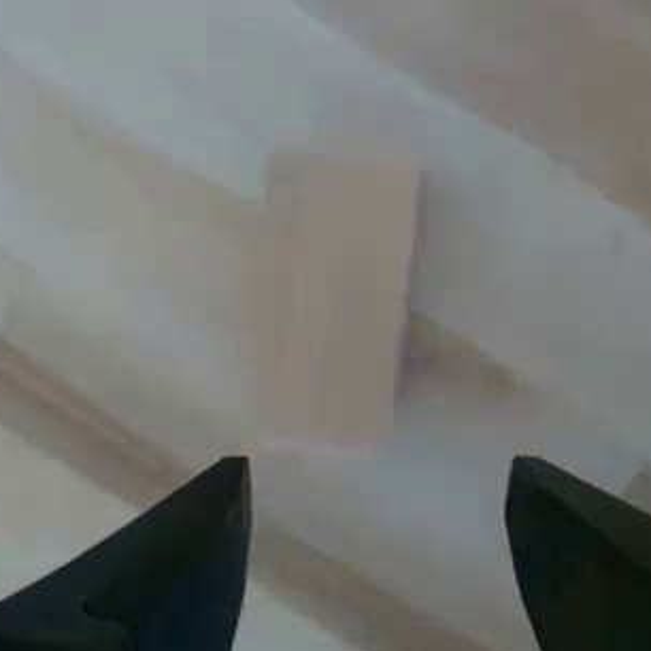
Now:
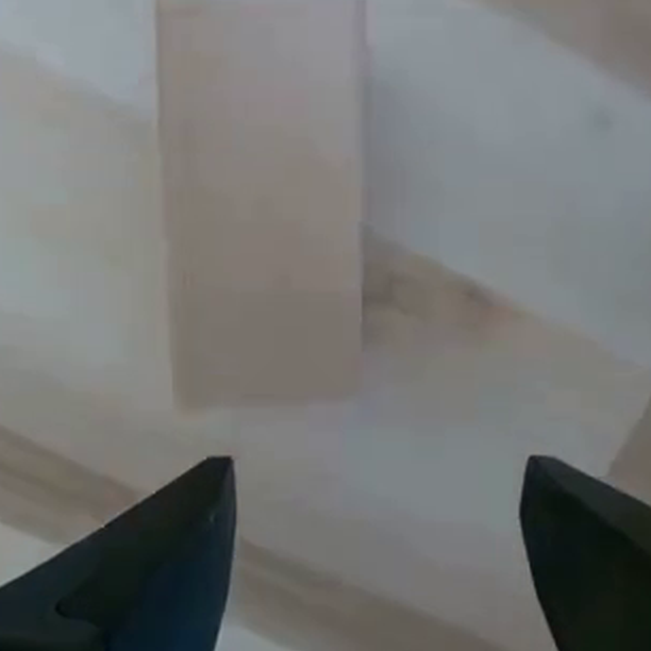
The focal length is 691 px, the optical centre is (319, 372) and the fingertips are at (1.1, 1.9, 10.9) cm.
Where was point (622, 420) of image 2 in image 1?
[613, 484]
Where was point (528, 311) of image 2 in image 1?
[542, 392]
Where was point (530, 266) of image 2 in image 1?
[548, 357]
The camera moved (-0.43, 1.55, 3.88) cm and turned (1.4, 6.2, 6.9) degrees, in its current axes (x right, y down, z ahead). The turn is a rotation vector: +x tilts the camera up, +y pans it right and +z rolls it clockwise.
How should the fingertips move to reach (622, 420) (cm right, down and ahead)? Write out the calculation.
Same point in image 1: (613, 484)
Lens distortion: small
Corrected for the turn = (613, 484) rotated by (-1.4, -6.2, -6.9) degrees = (541, 466)
Disparity in x = 541 − 622 = -81 px
Pixels from centre = 541 − 319 = 222 px
Depth = (focal length × move right − pixels from centre × move ahead) / disparity = (691 × (-0.43) − 222 × 3.88) / (-81) = (-297.13 − 861.36) / (-81) = -1158.49 / (-81) = 14.3 cm
Right of the camera = (x − centre x) × depth / focal length = (622 − 319) × 14.3 / 691 = 6.3 cm
Down from the camera = (y − centre y) × depth / focal length = (420 − 372) × 14.3 / 691 = 1.0 cm
Offset = (right, down, depth) − fingertips = (6.3, 1.0, 14.3) − (1.1, 1.9, 10.9) = (5.2, -0.9, 3.4) cm
Between the fingers? no
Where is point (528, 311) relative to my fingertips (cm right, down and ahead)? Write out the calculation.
Same point in image 1: (542, 392)
Lens distortion: small
Corrected for the turn = (542, 392) rotated by (-1.4, -6.2, -6.9) degrees = (464, 386)
Disparity in y = 386 − 311 = 75 px
Pixels from centre = 386 − 372 = 14 px
Depth = (focal length × move down − pixels from centre × move ahead) / disparity = (691 × 1.55 − 14 × 3.88) / 75 = (1071.05 − 54.32) / 75 = 1016.73 / 75 = 13.6 cm
Right of the camera = (x − centre x) × depth / focal length = (528 − 319) × 13.6 / 691 = 4.1 cm
Down from the camera = (y − centre y) × depth / focal length = (311 − 372) × 13.6 / 691 = -1.2 cm
Offset = (right, down, depth) − fingertips = (4.1, -1.2, 13.6) − (1.1, 1.9, 10.9) = (3.0, -3.1, 2.7) cm
Between the fingers? no
